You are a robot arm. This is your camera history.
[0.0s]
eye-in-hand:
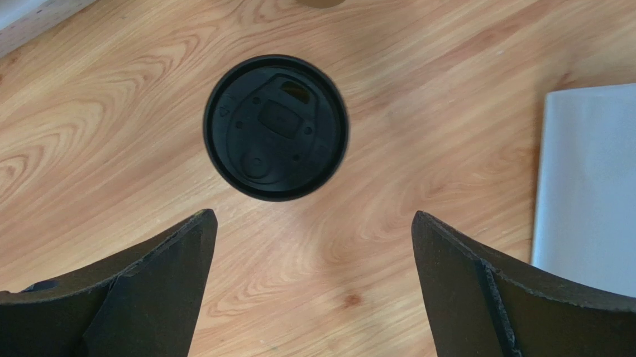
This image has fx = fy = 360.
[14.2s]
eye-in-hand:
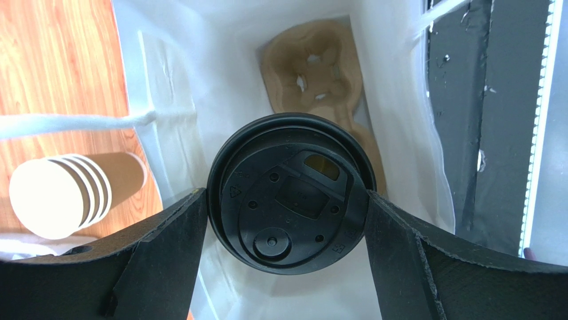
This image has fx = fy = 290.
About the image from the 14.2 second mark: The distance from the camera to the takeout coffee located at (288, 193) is 136 mm.
